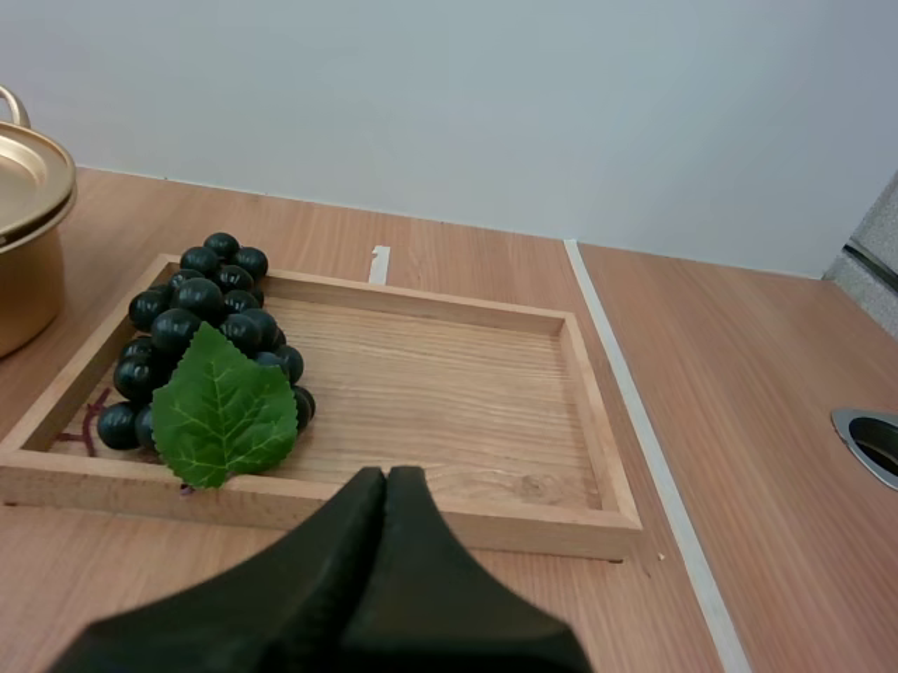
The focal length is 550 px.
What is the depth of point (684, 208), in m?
0.479
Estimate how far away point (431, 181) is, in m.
0.460
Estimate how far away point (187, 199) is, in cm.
43.5
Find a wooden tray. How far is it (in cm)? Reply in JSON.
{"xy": [463, 407], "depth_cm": 29.4}
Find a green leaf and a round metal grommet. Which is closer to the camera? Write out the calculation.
Green leaf: pixel (226, 407), depth ≈ 21.0 cm
Round metal grommet: pixel (877, 442), depth ≈ 34.5 cm
Comparison: 21.0 < 34.5
Closer to the camera: green leaf
